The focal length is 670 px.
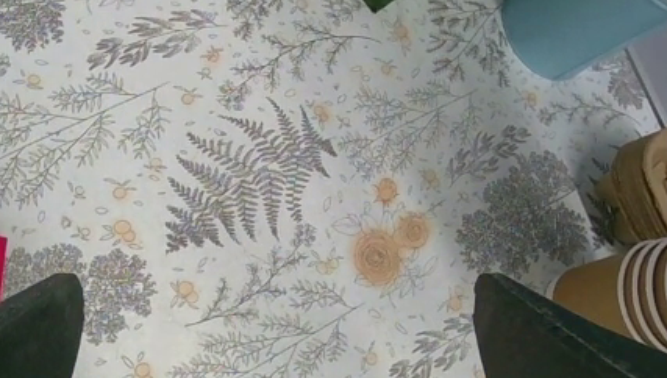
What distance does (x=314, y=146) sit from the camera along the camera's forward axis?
529 mm

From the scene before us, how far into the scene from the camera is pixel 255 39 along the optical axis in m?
0.53

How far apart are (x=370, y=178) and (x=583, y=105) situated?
258 millimetres

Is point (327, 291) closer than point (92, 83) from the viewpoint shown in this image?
No

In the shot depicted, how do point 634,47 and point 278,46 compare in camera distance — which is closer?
point 278,46

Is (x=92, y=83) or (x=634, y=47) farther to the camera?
(x=634, y=47)

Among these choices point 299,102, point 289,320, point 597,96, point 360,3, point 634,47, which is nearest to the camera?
point 289,320

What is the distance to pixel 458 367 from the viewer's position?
53.6 centimetres

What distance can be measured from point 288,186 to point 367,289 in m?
0.10

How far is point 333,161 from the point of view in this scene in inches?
20.97

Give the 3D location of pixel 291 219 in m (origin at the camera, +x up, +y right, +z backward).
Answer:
(-0.023, -0.033, -0.505)

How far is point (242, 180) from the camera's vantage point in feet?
1.63

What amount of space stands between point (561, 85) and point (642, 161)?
0.402 ft

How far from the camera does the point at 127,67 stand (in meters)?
0.48

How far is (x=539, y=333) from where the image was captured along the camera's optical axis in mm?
114

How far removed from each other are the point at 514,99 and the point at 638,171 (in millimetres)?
123

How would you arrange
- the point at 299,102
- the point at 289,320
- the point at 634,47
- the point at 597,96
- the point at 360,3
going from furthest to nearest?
the point at 634,47 → the point at 597,96 → the point at 360,3 → the point at 299,102 → the point at 289,320

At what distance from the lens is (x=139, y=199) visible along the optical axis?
45.9cm

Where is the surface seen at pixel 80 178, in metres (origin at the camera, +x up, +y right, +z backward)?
(0.007, -0.172, -0.445)

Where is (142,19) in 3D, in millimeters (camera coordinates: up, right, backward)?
(126, -143, -493)

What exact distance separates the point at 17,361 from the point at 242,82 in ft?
1.39

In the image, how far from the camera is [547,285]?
59.6 centimetres

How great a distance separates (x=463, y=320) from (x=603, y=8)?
0.28 m
